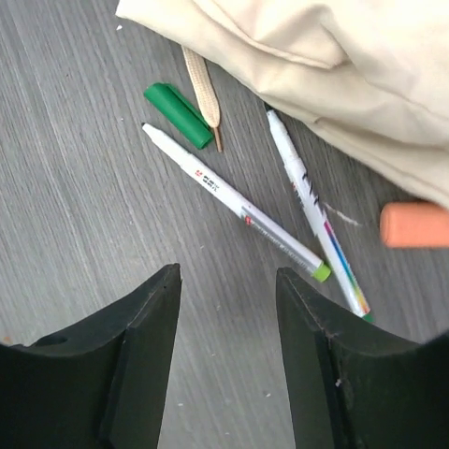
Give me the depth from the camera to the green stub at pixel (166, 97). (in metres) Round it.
approx. 0.19 m
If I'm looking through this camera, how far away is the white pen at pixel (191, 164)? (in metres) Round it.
approx. 0.20 m
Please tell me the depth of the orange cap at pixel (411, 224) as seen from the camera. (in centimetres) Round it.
approx. 19 cm
